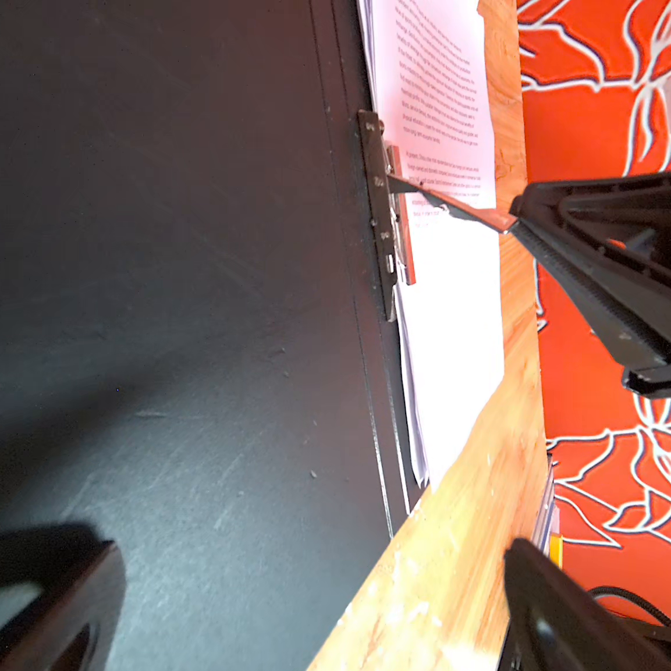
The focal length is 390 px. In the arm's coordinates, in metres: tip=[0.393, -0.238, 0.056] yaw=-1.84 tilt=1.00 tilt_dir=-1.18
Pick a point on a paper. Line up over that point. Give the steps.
Paper: pixel (425, 39)
Spot straight below the gripper: (207, 523)
Offset right in the picture ≈ 0.154 m
Offset up in the picture ≈ 0.239 m
Picture right, in the arm's axes = (cos(yaw), sin(yaw)) = (cos(-1.84), sin(-1.84)) = (-0.266, -0.964)
Picture up, in the arm's axes = (-sin(yaw), cos(yaw)) = (0.964, -0.266)
Move = offset right * picture right + offset up * picture up = 0.154 * (-0.266, -0.964) + 0.239 * (0.964, -0.266) = (0.189, -0.212) m
Target = tip + move = (0.393, -0.238) + (0.189, -0.212) = (0.582, -0.450) m
Distance to move = sqrt(0.189^2 + (-0.212)^2) = 0.284 m
Already lined up (within 0.02 m)? 0.284 >= 0.02, so no
